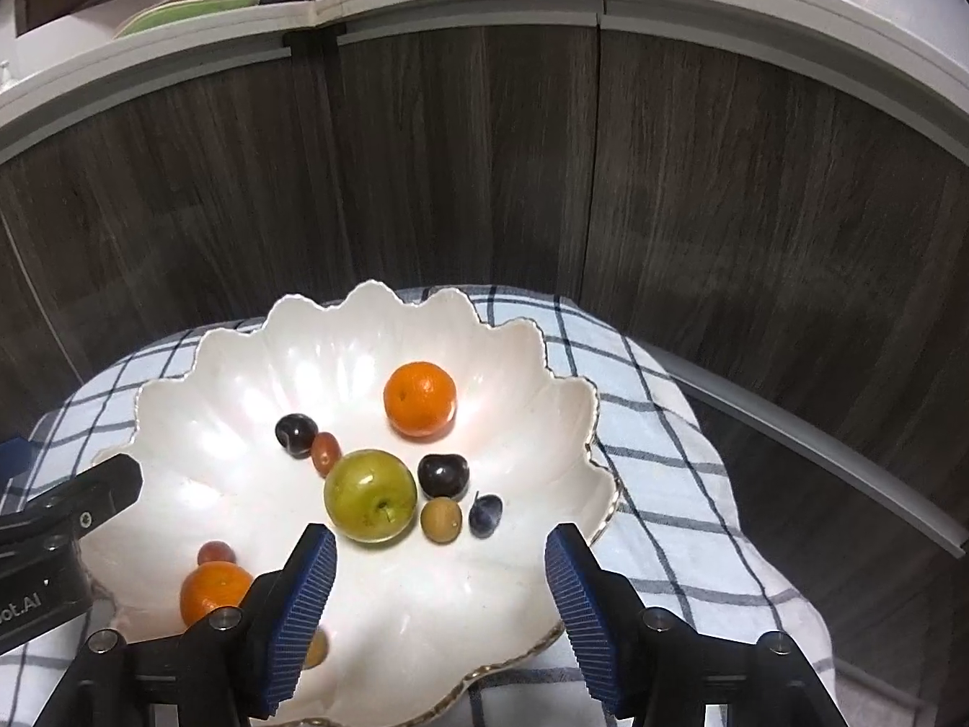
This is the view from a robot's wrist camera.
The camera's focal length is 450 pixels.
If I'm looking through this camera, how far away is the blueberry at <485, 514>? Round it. 0.22 m
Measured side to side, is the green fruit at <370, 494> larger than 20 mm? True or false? true
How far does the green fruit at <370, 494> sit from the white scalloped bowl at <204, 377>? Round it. 0.16 m
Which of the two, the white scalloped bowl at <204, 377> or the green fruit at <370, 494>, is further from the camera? the white scalloped bowl
